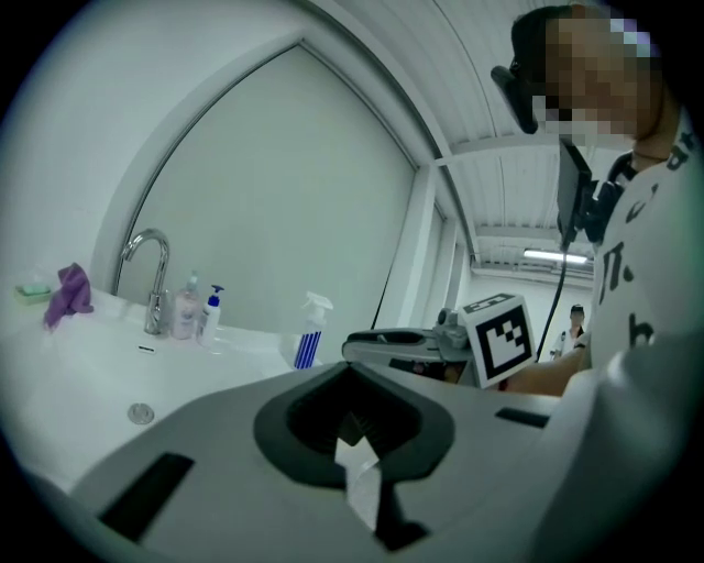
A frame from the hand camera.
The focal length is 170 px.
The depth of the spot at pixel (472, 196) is one hundred eighty-two centimetres.
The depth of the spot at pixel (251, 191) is sixty centimetres.
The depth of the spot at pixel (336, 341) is one hundred eight centimetres.
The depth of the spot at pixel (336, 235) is ninety-four centimetres.
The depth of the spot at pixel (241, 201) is fifty-eight centimetres.
